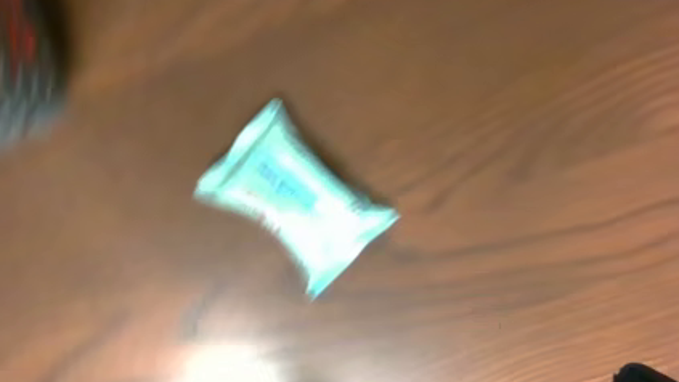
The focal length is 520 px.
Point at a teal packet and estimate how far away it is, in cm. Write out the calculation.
Location: (270, 182)
Edges: (234, 145), (352, 260)
Size in pixels = sqrt((352 - 234)^2 + (260 - 145)^2) = 165 px
Real size ≈ 12.6 cm
Distance = focal length * real size / size in pixels = 520 * 12.6 / 165 = 39.7 cm
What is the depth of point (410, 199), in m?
0.41
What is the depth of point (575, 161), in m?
0.40
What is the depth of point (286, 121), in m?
0.41
